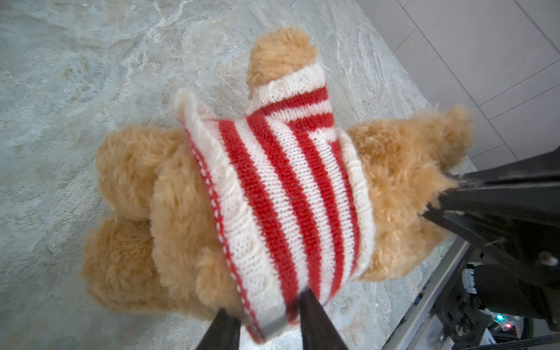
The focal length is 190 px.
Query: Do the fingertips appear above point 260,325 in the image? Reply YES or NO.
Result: YES.
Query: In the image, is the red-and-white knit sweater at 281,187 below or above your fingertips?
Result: In the image, the red-and-white knit sweater at 281,187 is above the fingertips.
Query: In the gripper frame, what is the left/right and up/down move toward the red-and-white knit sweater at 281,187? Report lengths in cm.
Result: The sideways and vertical offset from the gripper's axis to the red-and-white knit sweater at 281,187 is 0.5 cm to the right and 5.3 cm up.
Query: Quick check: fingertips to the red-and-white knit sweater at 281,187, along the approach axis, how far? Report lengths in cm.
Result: Along the tool axis, the red-and-white knit sweater at 281,187 sits beyond the tool tip by 0.6 cm.
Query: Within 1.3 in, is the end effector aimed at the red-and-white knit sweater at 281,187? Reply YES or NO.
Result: NO
